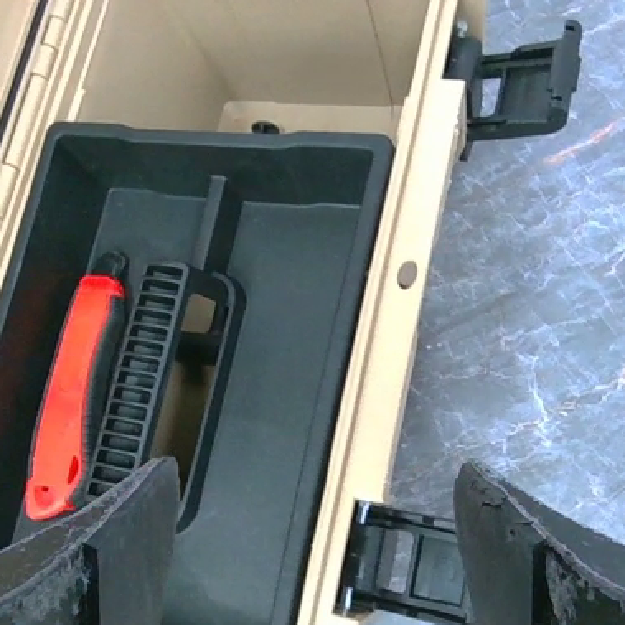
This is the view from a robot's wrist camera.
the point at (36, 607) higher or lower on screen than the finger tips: Lower.
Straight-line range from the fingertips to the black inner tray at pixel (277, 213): 254mm.
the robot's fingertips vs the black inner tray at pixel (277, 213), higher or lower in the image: Lower.
